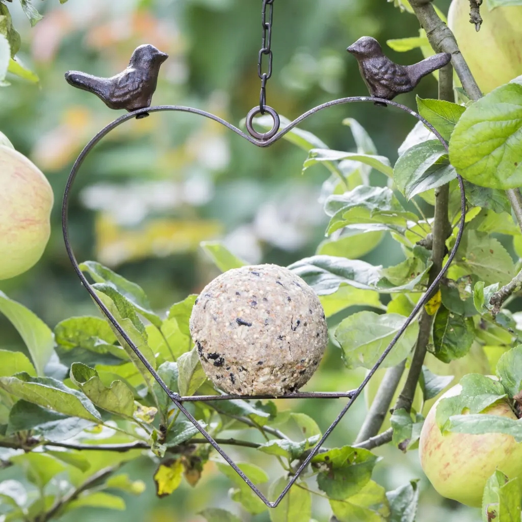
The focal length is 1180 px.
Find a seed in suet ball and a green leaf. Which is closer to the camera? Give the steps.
Seed in suet ball: pixel (259, 330), depth ≈ 57.0 cm
Green leaf: pixel (367, 209), depth ≈ 65.8 cm
Depths: 57.0 < 65.8
Closer: seed in suet ball
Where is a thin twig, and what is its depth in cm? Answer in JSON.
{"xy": [434, 268], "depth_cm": 64.6}
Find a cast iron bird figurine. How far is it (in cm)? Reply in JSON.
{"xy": [389, 70], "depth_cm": 57.6}
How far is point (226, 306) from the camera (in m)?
0.577
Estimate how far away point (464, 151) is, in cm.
53.5
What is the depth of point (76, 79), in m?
0.579
